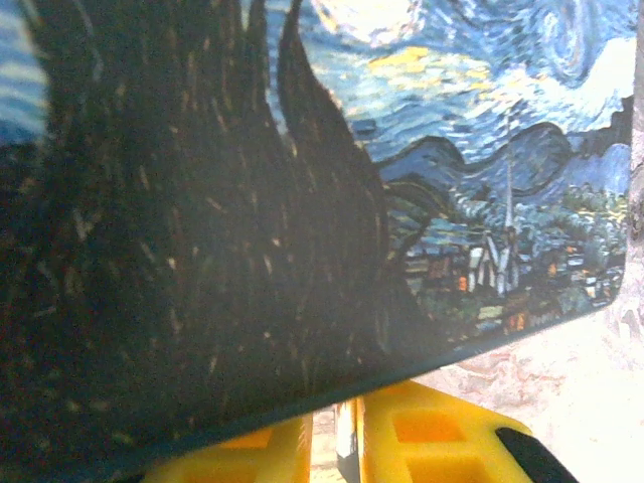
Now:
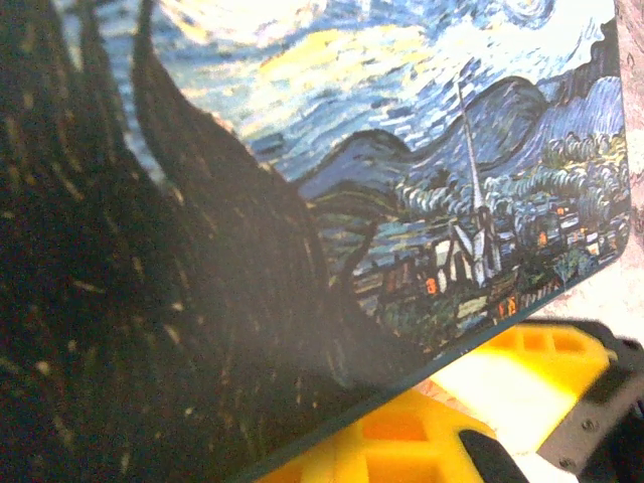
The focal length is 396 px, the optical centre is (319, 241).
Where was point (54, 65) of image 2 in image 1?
moved
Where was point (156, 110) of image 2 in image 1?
moved
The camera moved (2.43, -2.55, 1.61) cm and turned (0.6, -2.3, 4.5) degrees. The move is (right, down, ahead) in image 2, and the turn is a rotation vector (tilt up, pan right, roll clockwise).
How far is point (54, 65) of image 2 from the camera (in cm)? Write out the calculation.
Match in image 1: it moved, so can't triangulate
Estimated depth ≈ 4.2 cm
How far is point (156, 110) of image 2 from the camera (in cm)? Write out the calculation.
Match in image 1: it moved, so can't triangulate
Estimated depth ≈ 4.7 cm
